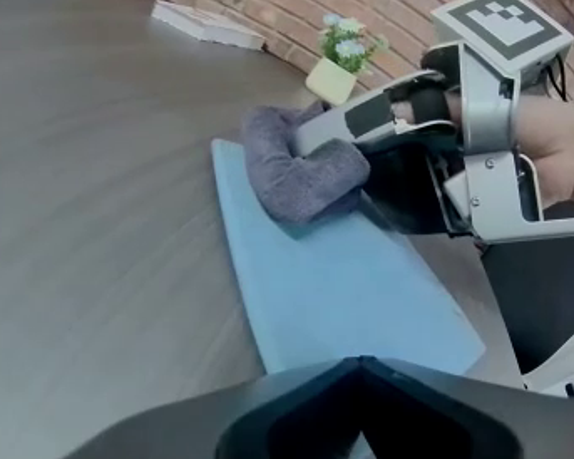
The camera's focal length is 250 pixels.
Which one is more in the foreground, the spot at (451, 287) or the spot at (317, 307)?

Looks like the spot at (317, 307).

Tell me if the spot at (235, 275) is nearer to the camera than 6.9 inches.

yes

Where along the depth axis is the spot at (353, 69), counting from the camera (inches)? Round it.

It's roughly 19 inches from the lens.

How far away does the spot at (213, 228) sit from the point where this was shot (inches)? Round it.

I'd say 6 inches.

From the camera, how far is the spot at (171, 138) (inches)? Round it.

The camera is 7 inches from the spot at (171, 138).

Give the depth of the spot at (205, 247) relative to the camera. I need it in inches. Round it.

Depth: 5 inches.

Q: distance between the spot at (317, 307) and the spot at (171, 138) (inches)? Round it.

Best guess: 6 inches.

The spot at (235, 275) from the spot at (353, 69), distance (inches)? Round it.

Around 21 inches.

